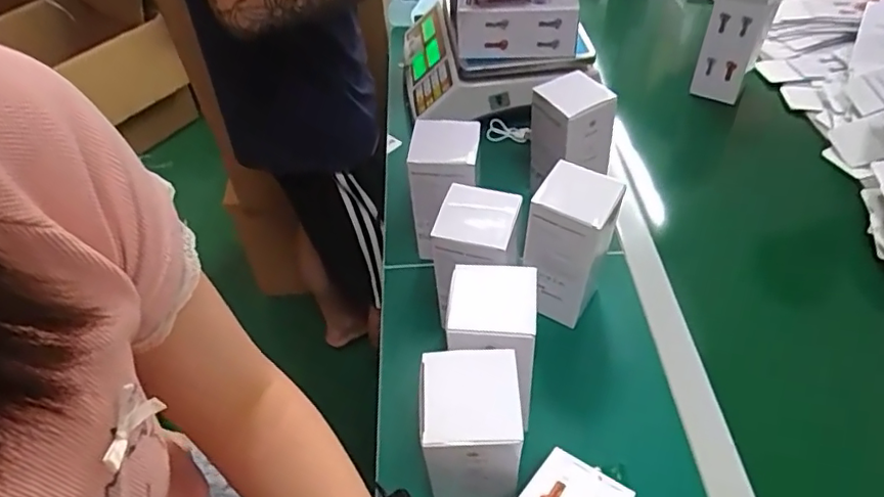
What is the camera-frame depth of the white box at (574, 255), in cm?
62.5
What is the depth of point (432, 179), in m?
0.66
